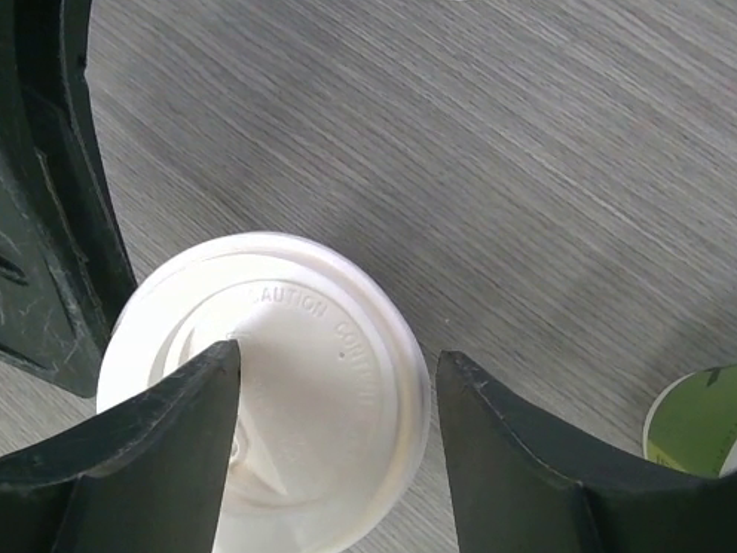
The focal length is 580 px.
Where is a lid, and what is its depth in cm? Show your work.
Position in the image: (314, 309)
Opposite edges: (169, 260), (375, 526)
Span in pixels = √((375 - 169)² + (526 - 260)²) = 336 px
Real span ≈ 8.4 cm
Depth = focal length · real span / span in pixels = 580 · 8.4 / 336 = 14.5 cm
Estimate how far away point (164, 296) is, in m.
0.15
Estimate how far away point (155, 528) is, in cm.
8.7
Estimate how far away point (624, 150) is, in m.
0.25
